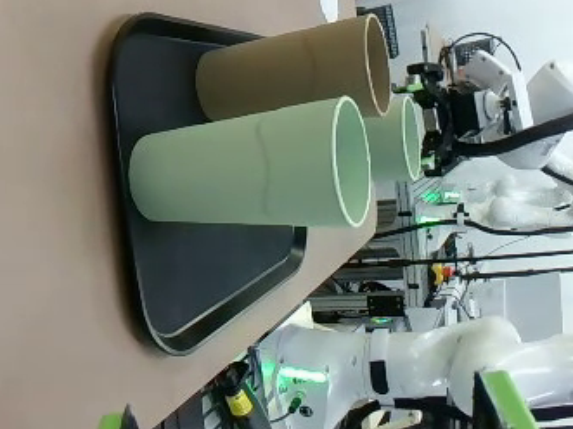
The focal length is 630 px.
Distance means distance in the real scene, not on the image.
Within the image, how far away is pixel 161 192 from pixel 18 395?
0.562 feet

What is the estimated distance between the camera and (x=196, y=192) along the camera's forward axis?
0.42 metres

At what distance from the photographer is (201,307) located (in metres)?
0.53

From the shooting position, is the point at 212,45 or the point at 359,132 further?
the point at 212,45

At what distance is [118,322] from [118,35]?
0.661 ft

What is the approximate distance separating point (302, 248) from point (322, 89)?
0.28 metres

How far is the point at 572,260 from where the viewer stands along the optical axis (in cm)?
273.9

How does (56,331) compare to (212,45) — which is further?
(212,45)

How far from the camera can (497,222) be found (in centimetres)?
230.2

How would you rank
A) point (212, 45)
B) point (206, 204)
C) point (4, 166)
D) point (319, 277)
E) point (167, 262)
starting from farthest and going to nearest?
point (319, 277)
point (212, 45)
point (167, 262)
point (206, 204)
point (4, 166)

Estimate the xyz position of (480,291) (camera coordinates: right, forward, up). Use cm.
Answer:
(86.2, 270.6, -35.4)

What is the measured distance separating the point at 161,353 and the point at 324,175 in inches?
8.01

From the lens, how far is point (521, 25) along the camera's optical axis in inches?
126.62

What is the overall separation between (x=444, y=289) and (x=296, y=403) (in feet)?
5.99

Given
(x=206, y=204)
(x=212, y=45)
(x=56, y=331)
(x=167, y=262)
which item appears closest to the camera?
(x=56, y=331)

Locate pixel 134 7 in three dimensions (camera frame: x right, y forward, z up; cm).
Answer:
(-11.9, 45.6, 15.7)

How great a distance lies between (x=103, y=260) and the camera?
1.363ft

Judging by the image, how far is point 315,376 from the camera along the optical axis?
3.209 ft

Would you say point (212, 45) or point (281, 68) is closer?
point (281, 68)

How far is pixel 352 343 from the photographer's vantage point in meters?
0.99

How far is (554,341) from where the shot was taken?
860mm

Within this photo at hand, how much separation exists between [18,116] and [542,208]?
7.551 ft

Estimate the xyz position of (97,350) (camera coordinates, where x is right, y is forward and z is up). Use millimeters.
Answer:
(-127, 404, -92)
